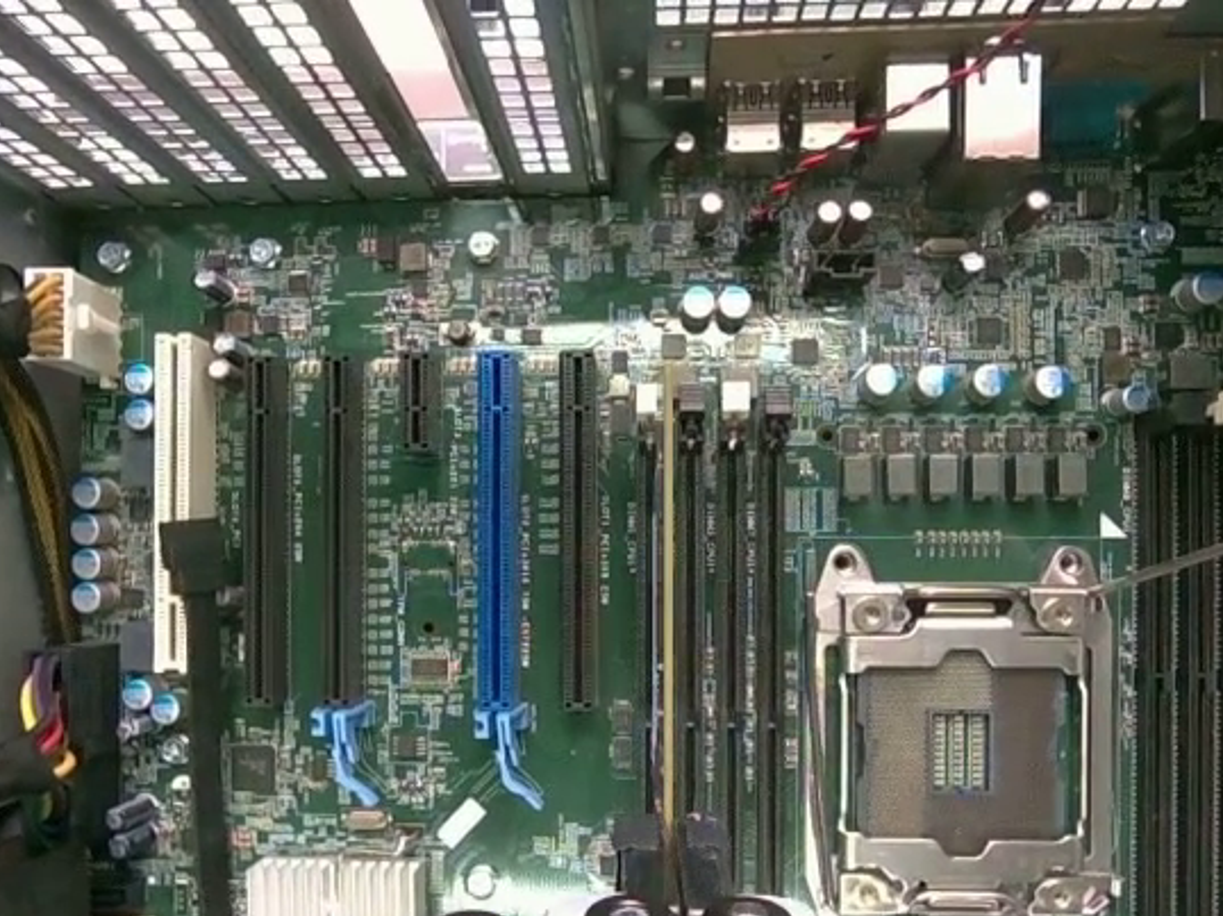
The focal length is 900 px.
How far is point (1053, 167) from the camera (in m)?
0.225
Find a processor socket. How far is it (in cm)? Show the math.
Position in the image: (962, 739)
Opposite edges: (810, 749), (1112, 752)
Apparent size = sqrt((1112 - 810)^2 + (752 - 749)^2) = 302 px
True size ≈ 7.6 cm
Depth = focal length * true size / apparent size = 900 * 7.6 / 302 = 22.6 cm
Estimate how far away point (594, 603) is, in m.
0.229
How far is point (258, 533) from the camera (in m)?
0.231
